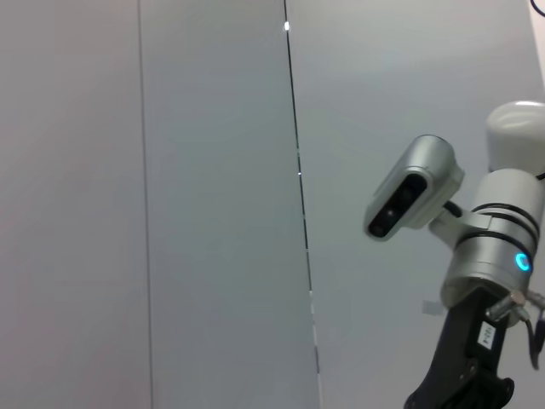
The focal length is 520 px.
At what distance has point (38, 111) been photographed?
477mm

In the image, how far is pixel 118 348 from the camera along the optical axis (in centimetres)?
52.2

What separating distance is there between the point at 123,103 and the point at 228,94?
0.671 ft

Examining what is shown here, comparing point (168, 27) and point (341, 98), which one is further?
point (341, 98)

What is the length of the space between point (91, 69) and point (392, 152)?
1.626 ft

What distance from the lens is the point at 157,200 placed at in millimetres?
592

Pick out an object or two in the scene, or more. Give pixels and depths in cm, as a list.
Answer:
- wall [170, 205]: 61.0 cm

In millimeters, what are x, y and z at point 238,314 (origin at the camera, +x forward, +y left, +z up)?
(699, 38, -146)

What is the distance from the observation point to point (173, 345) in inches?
23.16

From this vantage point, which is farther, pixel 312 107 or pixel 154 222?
pixel 312 107

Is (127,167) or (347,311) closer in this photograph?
(127,167)

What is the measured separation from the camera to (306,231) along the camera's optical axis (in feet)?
2.90

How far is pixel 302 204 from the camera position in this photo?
88.7 centimetres

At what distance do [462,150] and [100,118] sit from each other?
0.54 m

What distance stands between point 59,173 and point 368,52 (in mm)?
575

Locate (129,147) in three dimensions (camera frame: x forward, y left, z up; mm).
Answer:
(565, 150, 64)

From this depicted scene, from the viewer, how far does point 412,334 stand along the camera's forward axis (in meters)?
0.81

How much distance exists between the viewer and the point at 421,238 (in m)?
0.82
